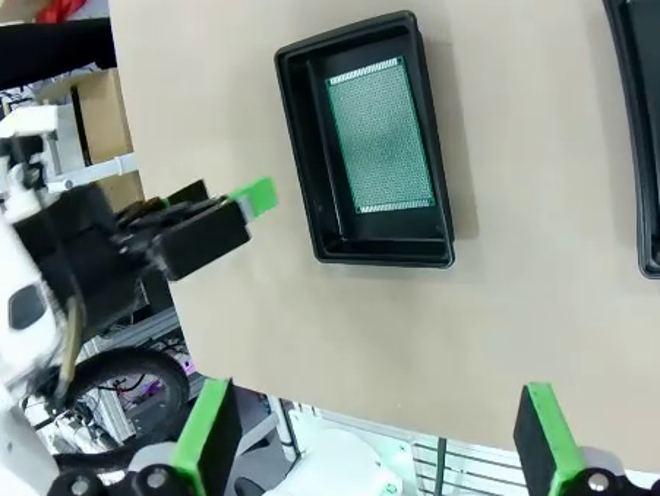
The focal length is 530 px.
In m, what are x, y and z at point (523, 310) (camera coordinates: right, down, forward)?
(0.149, 0.049, 0.385)

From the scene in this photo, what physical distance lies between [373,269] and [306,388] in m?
0.196

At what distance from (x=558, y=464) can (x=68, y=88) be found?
2090mm

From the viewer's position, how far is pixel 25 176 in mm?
267

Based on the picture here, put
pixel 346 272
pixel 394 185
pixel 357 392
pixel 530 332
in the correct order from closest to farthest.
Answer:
pixel 530 332, pixel 394 185, pixel 346 272, pixel 357 392

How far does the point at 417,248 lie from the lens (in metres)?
0.411

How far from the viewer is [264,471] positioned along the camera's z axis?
2.523m

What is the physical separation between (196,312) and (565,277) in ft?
1.585

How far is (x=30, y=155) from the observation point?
271 millimetres

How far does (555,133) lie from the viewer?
32.7cm

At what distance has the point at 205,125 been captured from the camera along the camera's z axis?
553 mm

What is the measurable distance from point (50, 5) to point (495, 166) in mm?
2941

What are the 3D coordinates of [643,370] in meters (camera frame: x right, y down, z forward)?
(0.231, 0.092, 0.332)

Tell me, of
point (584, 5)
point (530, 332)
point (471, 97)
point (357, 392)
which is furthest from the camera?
point (357, 392)

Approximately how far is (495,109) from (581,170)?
7.5cm

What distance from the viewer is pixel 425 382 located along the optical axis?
47.1 centimetres

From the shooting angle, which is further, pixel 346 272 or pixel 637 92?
pixel 346 272

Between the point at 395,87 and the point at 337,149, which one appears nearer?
the point at 395,87

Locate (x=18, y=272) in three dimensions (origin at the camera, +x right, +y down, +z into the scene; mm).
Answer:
(-153, 12, 226)

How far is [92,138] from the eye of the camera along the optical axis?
1.785 metres

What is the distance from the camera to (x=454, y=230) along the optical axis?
402 millimetres

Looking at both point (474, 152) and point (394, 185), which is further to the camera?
point (394, 185)

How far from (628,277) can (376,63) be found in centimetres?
24.9
